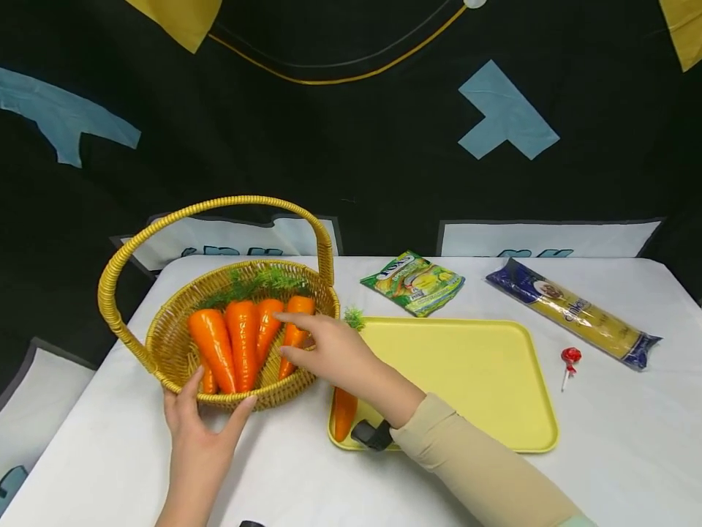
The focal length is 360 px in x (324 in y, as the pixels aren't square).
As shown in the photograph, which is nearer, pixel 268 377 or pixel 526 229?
pixel 268 377

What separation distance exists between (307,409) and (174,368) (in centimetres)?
19.2

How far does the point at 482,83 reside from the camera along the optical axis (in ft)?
1.414

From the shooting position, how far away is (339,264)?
721 mm

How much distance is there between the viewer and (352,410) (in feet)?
1.551

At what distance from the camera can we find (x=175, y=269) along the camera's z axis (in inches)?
28.68

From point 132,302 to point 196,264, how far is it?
12.1 centimetres

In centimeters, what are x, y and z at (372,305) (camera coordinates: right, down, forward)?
(3.9, 8.2, 62.5)

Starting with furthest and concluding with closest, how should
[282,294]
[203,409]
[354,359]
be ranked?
1. [282,294]
2. [203,409]
3. [354,359]

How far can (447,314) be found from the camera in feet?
1.951

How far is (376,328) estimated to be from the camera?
561 mm

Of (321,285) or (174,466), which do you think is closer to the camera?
(174,466)

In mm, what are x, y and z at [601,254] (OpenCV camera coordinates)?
(512, -22, 661)

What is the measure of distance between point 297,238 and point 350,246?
101 millimetres

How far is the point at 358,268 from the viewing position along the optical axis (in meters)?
0.699

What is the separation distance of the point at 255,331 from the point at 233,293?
106mm

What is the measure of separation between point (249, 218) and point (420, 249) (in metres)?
0.321

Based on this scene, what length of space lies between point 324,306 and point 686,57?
60.7 centimetres

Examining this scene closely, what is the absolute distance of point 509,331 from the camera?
21.69 inches

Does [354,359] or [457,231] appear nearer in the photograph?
[354,359]

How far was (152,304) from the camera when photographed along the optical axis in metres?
0.662

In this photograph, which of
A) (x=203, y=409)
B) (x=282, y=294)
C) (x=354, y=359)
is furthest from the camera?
(x=282, y=294)

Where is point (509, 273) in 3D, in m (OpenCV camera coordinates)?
(0.294, 0.021, 0.624)
